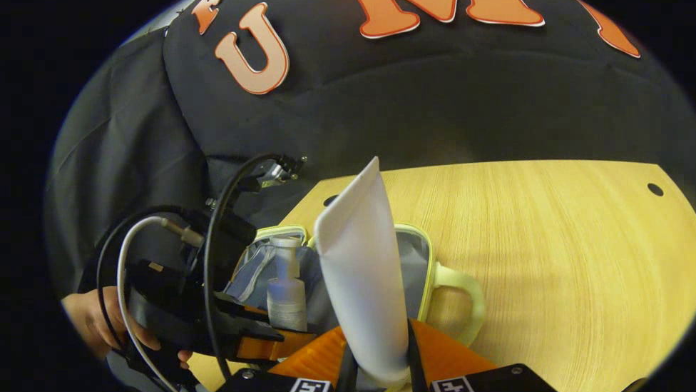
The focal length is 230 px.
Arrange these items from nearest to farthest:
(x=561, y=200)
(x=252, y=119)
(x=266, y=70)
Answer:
1. (x=561, y=200)
2. (x=266, y=70)
3. (x=252, y=119)

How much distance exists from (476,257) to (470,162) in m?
0.300

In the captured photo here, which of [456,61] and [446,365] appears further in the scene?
[456,61]

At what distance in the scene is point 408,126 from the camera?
47.6cm

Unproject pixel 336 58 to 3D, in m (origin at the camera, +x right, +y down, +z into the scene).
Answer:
(-0.035, -0.334, 0.404)

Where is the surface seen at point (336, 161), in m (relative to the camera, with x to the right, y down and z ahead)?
(-0.030, -0.104, 0.589)

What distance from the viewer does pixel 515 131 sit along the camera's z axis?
0.370 m

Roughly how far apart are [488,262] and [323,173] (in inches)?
18.35

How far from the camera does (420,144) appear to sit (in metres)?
0.500

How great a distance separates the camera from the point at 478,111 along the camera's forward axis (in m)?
0.379

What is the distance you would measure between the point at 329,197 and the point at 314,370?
0.485m

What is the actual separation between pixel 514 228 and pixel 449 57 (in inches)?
14.40

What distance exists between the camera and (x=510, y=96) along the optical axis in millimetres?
321

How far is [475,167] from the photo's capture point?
458 mm

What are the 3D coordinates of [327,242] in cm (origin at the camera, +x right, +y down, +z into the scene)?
(-0.7, 1.8, 7.8)

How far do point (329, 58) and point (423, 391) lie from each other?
0.556 m

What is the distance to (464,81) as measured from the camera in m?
0.346

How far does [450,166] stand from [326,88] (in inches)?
13.93

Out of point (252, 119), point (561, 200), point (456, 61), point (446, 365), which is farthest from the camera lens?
point (252, 119)

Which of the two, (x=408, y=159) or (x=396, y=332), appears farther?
(x=408, y=159)

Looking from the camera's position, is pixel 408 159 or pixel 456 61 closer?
pixel 456 61

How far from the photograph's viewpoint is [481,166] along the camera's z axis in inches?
17.72

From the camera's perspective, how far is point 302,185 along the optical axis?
61.6cm
